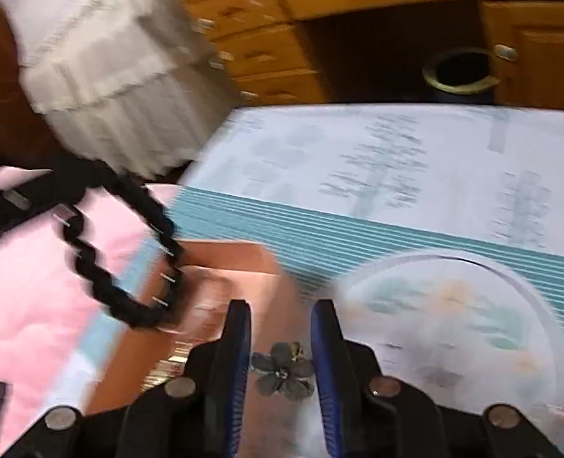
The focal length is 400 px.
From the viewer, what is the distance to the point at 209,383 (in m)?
0.08

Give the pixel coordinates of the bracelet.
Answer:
[123, 254]

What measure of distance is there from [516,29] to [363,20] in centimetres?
60.6

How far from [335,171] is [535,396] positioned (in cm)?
25.6

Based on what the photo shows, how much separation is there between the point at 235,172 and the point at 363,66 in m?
0.97

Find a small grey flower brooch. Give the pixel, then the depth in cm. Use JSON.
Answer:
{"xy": [284, 374], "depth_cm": 11.7}

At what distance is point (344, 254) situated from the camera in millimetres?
302

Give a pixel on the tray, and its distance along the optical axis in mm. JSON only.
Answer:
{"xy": [240, 274], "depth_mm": 336}

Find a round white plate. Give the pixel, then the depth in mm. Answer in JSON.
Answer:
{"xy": [504, 300], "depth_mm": 221}

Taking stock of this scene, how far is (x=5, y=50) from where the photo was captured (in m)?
2.42

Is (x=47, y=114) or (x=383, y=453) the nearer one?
(x=383, y=453)

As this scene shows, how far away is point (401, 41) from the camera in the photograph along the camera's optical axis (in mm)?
1182

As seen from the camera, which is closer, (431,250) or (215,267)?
(431,250)

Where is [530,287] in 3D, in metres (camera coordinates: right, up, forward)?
(0.159, -0.040, 0.216)

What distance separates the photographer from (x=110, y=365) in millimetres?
287

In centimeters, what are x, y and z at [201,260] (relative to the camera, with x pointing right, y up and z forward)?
(-7.1, -2.8, 34.4)

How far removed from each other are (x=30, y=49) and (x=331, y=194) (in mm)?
2204

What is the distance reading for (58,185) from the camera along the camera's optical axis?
14.0 centimetres

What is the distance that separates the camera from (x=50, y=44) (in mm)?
1516

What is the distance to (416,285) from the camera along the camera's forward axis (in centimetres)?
25.8

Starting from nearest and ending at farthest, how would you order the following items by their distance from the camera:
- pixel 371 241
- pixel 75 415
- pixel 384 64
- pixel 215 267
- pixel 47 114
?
1. pixel 75 415
2. pixel 371 241
3. pixel 215 267
4. pixel 384 64
5. pixel 47 114
